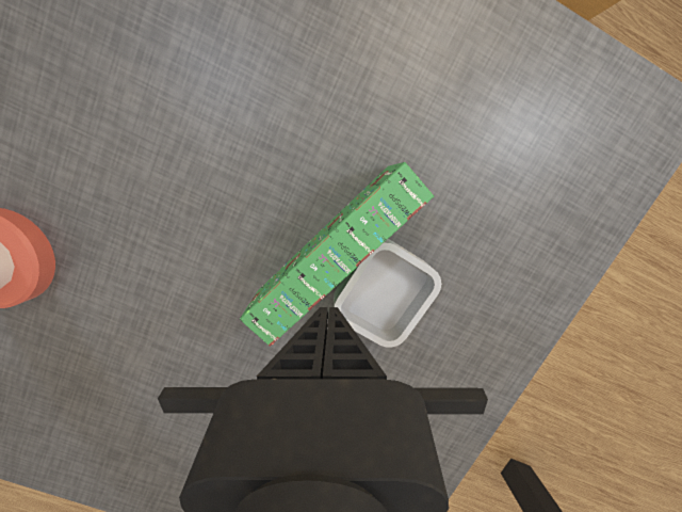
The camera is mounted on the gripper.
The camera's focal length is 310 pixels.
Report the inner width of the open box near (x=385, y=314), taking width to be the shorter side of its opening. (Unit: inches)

Around 2.5 inches

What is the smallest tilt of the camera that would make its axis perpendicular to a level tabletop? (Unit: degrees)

Around 14°

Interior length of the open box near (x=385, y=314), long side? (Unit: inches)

Around 2.9 inches

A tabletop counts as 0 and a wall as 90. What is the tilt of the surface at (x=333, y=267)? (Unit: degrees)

Around 0°

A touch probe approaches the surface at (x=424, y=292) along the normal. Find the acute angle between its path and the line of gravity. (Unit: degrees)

Around 87°

